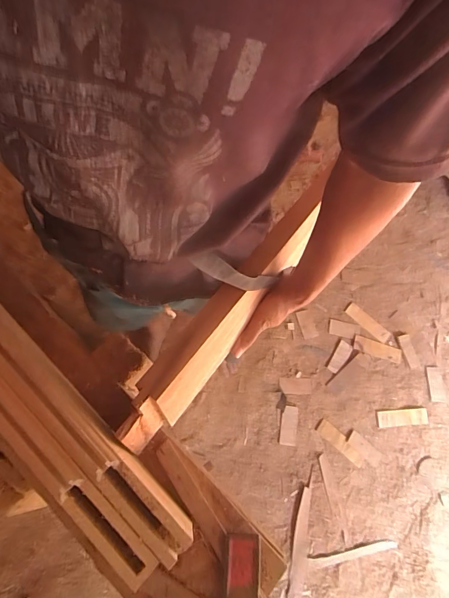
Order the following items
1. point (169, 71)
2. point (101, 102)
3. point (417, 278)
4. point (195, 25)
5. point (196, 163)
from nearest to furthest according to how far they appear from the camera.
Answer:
point (195, 25) < point (169, 71) < point (101, 102) < point (196, 163) < point (417, 278)

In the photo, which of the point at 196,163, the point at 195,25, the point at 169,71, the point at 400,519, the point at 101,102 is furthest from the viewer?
the point at 400,519

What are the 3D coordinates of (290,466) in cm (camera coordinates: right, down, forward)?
(21.0, 53.3, 111.8)

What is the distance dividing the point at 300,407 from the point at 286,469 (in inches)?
7.79

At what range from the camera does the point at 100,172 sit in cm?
23.5

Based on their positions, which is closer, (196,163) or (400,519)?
(196,163)

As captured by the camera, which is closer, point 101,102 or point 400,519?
point 101,102

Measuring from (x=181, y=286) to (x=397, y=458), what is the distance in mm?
1097

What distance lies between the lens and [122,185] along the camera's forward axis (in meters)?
0.251

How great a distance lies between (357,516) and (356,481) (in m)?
0.099

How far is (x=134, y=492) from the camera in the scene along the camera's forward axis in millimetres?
375

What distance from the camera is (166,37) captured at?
16.0 centimetres

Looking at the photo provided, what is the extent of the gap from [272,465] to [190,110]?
1.130 meters

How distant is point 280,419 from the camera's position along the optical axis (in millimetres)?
1160

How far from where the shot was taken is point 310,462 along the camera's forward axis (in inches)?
44.27

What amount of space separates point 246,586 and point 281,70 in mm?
500

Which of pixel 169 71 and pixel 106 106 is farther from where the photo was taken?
pixel 106 106

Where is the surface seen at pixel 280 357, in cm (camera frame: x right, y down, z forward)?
(19.7, 20.6, 124.5)

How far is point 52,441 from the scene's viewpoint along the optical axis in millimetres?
370

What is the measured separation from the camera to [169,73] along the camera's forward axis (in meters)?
0.176

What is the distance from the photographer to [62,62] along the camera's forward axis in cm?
17.8

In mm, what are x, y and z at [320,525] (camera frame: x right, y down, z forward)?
(288, 679, 1050)

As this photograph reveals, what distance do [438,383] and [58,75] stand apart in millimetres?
1438
